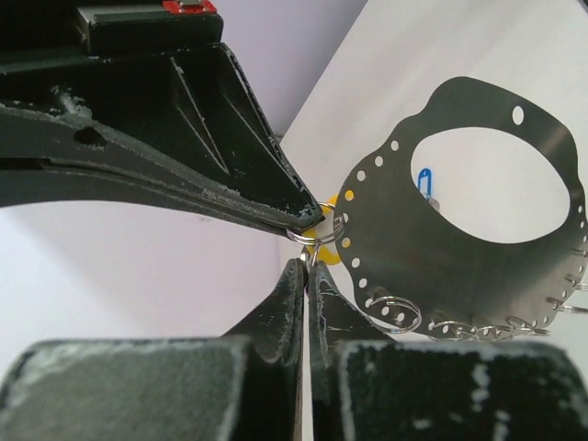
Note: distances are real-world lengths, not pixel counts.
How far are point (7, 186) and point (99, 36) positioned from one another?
5.9 cm

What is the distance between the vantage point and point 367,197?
159mm

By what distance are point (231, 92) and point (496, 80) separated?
379 mm

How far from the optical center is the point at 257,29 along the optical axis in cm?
82.5

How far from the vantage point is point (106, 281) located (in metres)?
0.74

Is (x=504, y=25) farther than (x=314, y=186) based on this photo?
No

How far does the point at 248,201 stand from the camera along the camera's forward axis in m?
0.14

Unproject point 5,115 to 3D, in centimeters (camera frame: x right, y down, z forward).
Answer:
(-8.1, -3.0, 11.5)

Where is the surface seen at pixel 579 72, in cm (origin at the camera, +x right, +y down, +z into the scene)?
(25.9, -13.5, 34.3)

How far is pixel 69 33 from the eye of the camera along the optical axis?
0.14 meters

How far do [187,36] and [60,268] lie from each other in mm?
695

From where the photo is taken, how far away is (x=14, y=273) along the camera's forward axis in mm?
680

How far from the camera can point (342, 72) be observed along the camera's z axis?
77.4 centimetres

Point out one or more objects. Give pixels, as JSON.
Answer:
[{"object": "yellow key", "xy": [331, 254]}]

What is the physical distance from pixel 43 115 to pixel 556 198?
385mm

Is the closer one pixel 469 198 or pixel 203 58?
pixel 203 58

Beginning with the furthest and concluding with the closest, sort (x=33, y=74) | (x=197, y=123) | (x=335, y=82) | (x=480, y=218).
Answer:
(x=335, y=82) > (x=480, y=218) > (x=197, y=123) > (x=33, y=74)

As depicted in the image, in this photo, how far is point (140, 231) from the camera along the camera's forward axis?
2.660 ft
